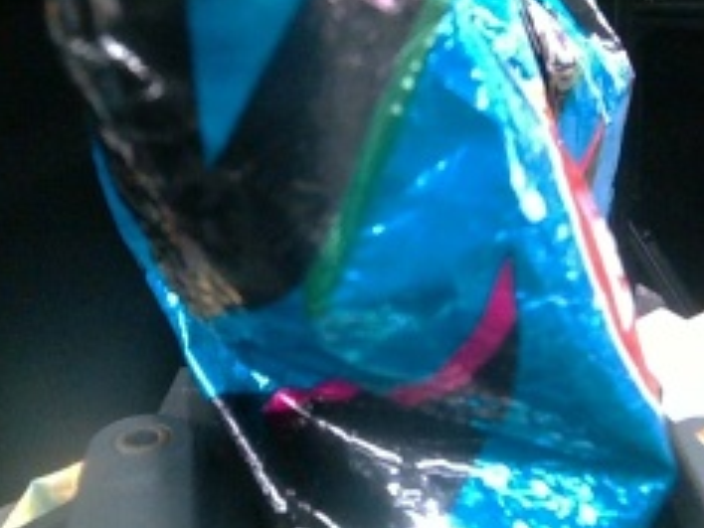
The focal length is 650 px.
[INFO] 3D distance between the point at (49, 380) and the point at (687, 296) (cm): 126.0
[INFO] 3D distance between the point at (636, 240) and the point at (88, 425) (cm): 117.2
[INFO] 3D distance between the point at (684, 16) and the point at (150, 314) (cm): 107.2
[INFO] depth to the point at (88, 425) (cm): 117.2
